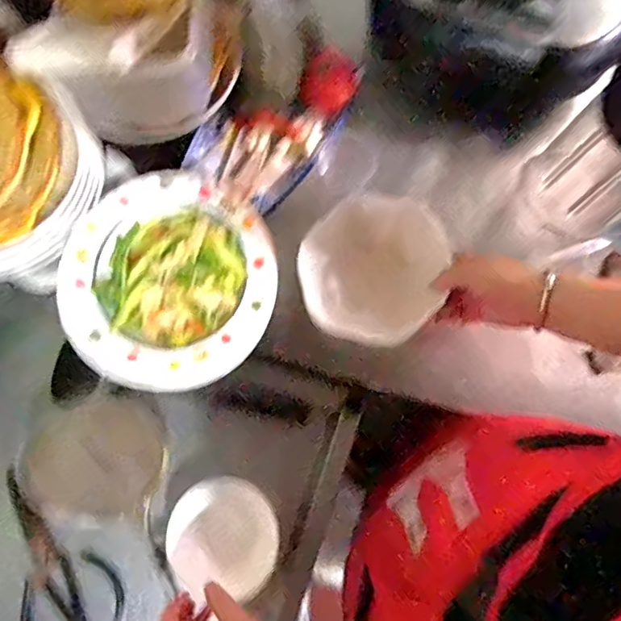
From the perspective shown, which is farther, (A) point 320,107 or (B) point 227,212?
(A) point 320,107

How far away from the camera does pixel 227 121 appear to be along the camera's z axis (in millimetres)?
643

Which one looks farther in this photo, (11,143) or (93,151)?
(93,151)

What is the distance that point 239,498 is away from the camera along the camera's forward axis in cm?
61.9

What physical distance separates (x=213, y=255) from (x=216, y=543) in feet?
1.045

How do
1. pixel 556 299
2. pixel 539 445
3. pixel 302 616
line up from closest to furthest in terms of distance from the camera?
1. pixel 539 445
2. pixel 556 299
3. pixel 302 616

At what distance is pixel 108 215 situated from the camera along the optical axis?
54.3 centimetres

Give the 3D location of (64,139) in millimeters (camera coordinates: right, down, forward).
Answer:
(-258, -178, 545)

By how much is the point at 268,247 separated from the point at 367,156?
0.193m

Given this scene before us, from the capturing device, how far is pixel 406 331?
570mm

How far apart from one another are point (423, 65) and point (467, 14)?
75mm

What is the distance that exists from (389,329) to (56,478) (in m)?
0.416

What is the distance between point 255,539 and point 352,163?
0.460 metres

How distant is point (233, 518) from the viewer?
60.4 centimetres

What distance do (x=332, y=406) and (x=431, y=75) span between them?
0.438 metres

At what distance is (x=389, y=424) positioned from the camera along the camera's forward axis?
0.610 m

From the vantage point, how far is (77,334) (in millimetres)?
517

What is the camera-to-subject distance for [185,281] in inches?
20.29

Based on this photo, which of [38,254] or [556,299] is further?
[38,254]

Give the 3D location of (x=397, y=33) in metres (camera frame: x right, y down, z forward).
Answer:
(0.108, -0.345, 0.648)

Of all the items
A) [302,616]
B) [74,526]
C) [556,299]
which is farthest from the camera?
[74,526]

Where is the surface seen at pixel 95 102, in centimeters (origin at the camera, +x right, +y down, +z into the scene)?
(-23.3, -22.5, 56.6)

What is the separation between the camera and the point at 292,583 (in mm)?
549
